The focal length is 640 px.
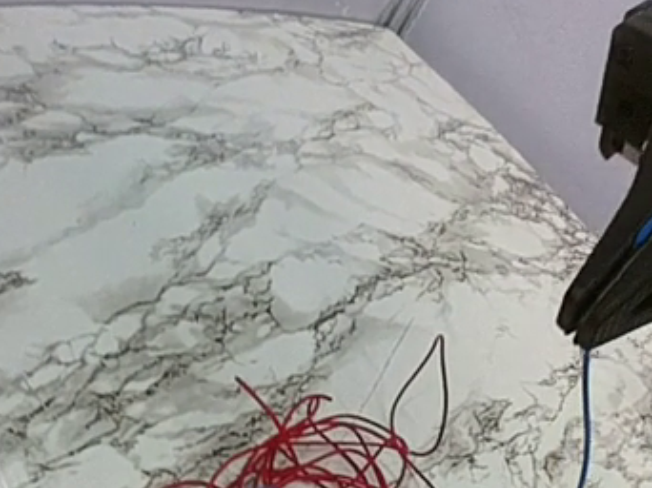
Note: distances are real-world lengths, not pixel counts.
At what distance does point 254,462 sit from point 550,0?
2.130 ft

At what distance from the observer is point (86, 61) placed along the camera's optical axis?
0.48 metres

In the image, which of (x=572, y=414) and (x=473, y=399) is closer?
(x=473, y=399)

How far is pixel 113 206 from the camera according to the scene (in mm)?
382

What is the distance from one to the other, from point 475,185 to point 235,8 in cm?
32.5

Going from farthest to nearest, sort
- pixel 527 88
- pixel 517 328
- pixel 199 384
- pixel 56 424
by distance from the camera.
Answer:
1. pixel 527 88
2. pixel 517 328
3. pixel 199 384
4. pixel 56 424

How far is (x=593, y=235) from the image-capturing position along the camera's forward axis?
2.345 feet

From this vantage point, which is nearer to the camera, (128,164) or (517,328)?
(128,164)

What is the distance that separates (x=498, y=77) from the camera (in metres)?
0.78

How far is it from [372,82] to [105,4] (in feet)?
0.93

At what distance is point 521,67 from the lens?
2.474ft

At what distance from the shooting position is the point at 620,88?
19.2 centimetres

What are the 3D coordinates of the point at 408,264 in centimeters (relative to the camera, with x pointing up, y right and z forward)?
(-1.4, 6.0, 46.7)

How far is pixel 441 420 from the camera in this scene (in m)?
0.37

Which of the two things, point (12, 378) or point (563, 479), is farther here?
point (563, 479)

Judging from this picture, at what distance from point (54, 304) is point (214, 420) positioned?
0.10 m

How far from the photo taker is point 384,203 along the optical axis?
51.0 centimetres

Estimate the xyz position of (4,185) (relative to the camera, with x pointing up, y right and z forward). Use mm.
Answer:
(40, -193, 356)

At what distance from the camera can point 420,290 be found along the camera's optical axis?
450 mm

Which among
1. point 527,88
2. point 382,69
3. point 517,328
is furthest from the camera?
point 527,88

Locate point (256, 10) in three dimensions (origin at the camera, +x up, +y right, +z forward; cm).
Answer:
(26.5, -7.3, 69.5)

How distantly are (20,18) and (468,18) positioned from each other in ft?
1.79

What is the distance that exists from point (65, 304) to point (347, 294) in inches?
7.04
